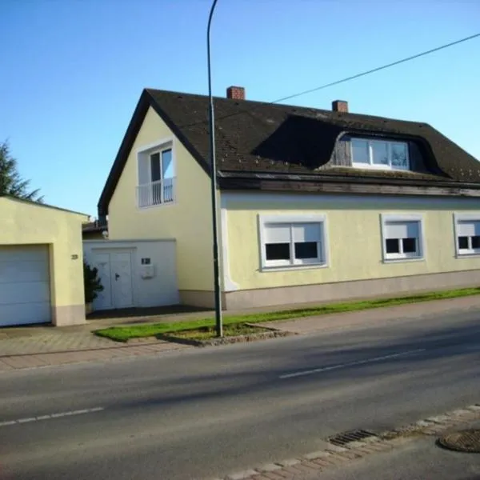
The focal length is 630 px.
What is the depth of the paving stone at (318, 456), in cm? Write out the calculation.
Opposite edges: (304, 457), (329, 452)
Real size ~ 22.0 cm
Apparent size = sqrt((329 - 304)**2 + (457 - 452)**2) = 25 px
Depth = focal length * real size / apparent size = 630 * 22.0 / 25 = 554.4 cm
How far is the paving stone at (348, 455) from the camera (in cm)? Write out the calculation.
Opposite edges: (338, 455), (361, 456)
Real size ~ 19.9 cm
Apparent size = sqrt((361 - 338)**2 + (456 - 455)**2) = 23 px
Depth = focal length * real size / apparent size = 630 * 19.9 / 23 = 545.1 cm
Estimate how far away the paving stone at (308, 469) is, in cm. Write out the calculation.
Opposite edges: (299, 468), (319, 468)
Real size ~ 16.6 cm
Apparent size = 319 - 299 = 20 px
Depth = focal length * real size / apparent size = 630 * 16.6 / 20 = 522.9 cm
